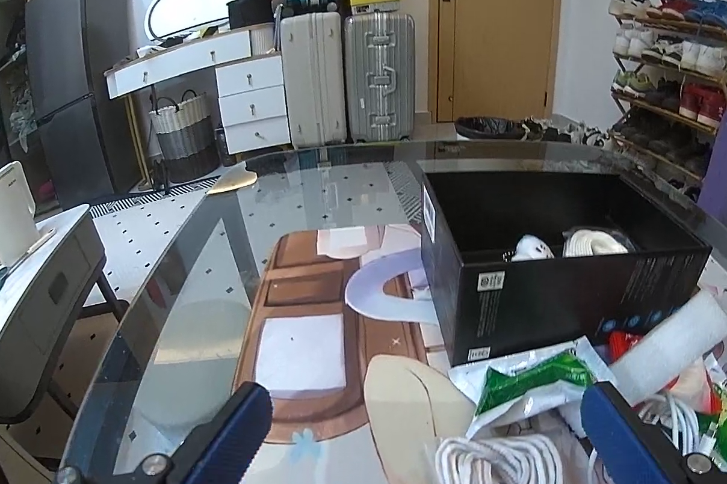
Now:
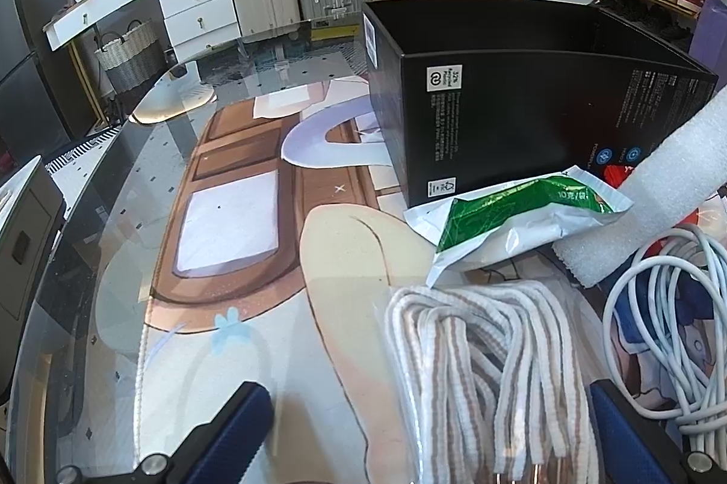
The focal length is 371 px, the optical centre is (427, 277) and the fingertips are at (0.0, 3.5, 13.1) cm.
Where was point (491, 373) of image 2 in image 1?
out of view
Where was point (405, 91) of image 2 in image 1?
[461, 289]
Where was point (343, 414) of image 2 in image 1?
out of view
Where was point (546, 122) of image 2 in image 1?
[563, 304]
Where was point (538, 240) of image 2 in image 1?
[549, 405]
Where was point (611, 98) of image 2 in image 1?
[616, 285]
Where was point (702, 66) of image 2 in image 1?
[700, 237]
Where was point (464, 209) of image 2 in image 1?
[497, 383]
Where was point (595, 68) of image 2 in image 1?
[605, 264]
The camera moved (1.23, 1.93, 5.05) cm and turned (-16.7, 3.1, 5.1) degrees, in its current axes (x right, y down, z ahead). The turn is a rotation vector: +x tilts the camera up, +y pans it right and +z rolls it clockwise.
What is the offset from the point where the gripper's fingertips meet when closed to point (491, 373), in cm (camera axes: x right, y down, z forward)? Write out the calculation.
In image 1: out of view, so can't triangulate
Estimated depth ≈ 9.9 cm
Right of the camera ≈ 1.8 cm
Down from the camera ≈ 2.7 cm
From the fingertips = (right, down, depth) − fingertips = (1.8, 2.7, 9.9) − (0.0, 3.5, 13.1) = (1.8, -0.8, -3.2) cm
Is that point where the fingertips would close? maybe
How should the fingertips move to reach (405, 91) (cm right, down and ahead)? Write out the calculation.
In image 1: (461, 289)
Lens distortion: too large to triangulate
Estimated depth ≈ 11.7 cm
Right of the camera ≈ -0.8 cm
Down from the camera ≈ -6.4 cm
From the fingertips = (right, down, depth) − fingertips = (-0.8, -6.4, 11.7) − (0.0, 3.5, 13.1) = (-0.8, -9.9, -1.4) cm
Is that point where the fingertips would close? no
